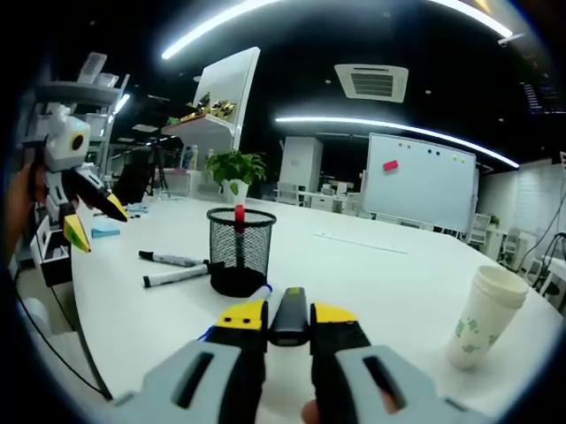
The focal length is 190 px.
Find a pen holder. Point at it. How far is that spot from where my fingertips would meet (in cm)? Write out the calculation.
Where the fingertips would meet: pixel (306, 287), depth ≈ 12.8 cm
Pen holder: pixel (239, 243), depth ≈ 19.4 cm
Ahead = object depth − fingertip depth = 19.4 − 12.8 = 6.6 cm
Right of the fingertips ≈ -6.7 cm
Down from the fingertips ≈ -2.2 cm
Total distance = √(ahead² + right² + down²) = √(6.6² + (-6.7)² + (-2.2)²) = 9.7 cm
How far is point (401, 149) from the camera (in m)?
1.109
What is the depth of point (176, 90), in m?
2.726
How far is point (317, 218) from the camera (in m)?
0.850
